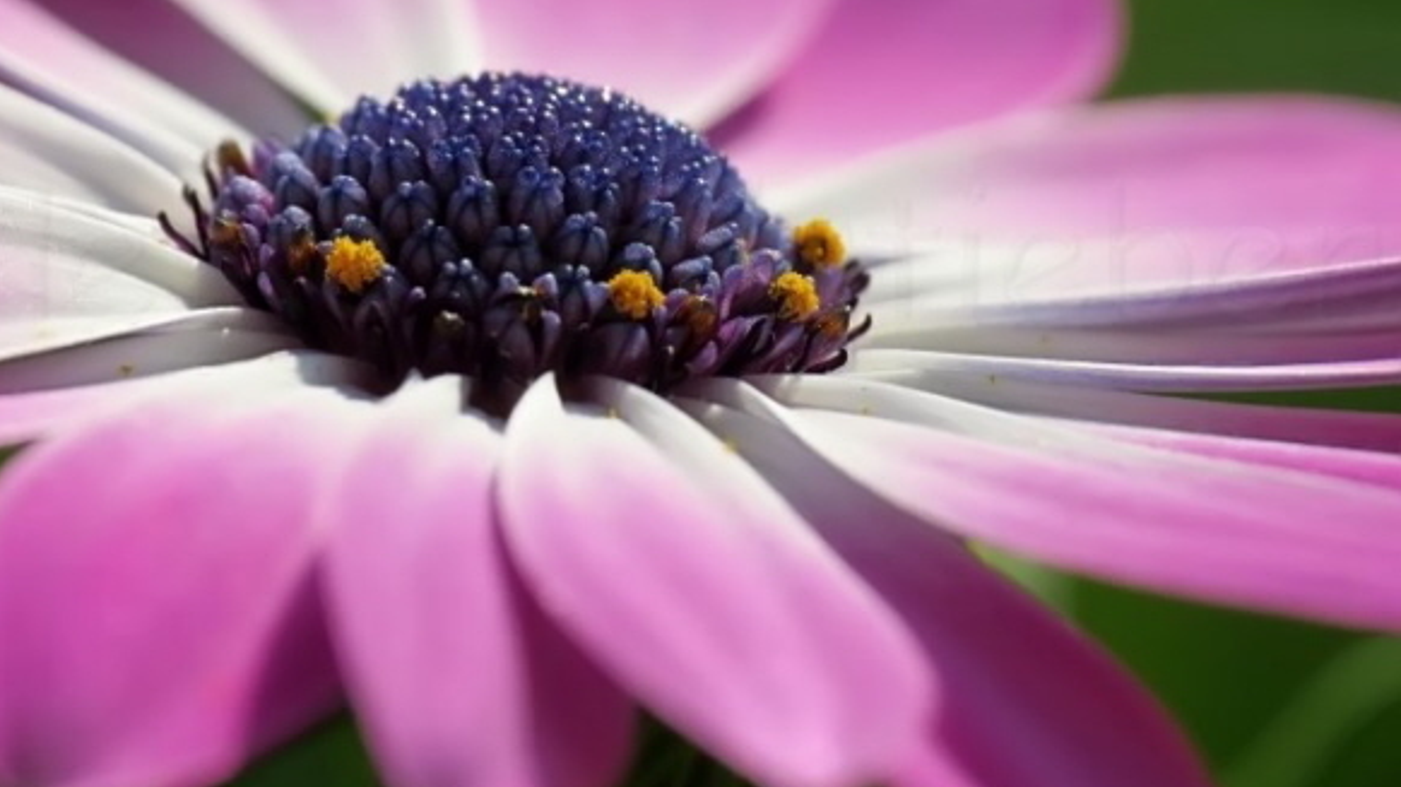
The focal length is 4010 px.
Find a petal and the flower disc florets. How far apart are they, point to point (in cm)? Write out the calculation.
Petal: at (143, 602), depth ≈ 7.1 cm
Flower disc florets: at (525, 244), depth ≈ 9.4 cm
Offset across the image ≈ 0.9 cm
Depth offset = 9.4 - 7.1 = 2.3 cm
Straight-line distance = √(offset across the image² + depth offset²) = √(0.9² + 2.3²) = 2.5 cm
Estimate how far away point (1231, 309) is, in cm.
9.5
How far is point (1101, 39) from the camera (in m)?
0.119
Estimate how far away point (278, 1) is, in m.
0.110
